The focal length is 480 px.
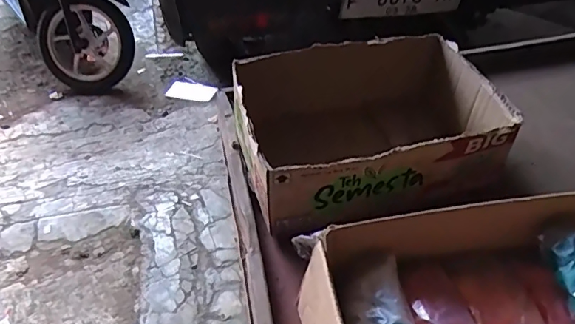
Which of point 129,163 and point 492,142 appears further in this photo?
point 129,163

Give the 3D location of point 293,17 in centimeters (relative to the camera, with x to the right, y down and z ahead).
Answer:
(2.3, -53.6, 177.1)

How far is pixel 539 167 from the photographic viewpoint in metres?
0.761

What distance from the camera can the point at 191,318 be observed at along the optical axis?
1.390 meters

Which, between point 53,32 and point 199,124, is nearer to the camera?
point 199,124

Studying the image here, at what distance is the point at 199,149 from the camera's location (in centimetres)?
201.6

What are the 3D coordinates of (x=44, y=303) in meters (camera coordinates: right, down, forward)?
(-0.734, 0.428, 1.445)

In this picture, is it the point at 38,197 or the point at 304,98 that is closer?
the point at 304,98

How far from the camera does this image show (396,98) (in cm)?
85.8

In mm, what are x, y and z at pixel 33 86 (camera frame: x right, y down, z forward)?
(-1339, -400, 2520)

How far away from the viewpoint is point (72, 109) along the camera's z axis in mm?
2373

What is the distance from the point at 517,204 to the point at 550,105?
42.0 centimetres

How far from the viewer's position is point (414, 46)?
0.818 meters

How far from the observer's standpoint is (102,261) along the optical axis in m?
1.572

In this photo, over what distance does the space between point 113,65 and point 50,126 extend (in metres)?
0.577

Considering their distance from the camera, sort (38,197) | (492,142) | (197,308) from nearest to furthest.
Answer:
(492,142)
(197,308)
(38,197)

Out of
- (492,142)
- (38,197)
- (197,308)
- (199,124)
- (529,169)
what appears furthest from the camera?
(199,124)

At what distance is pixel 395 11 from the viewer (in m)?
1.781

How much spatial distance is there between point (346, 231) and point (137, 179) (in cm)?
148.4

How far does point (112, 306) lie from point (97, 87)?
1408 millimetres

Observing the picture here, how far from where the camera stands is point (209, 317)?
1392 mm

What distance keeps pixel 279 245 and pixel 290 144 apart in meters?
0.245

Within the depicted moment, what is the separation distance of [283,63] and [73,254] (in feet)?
3.918
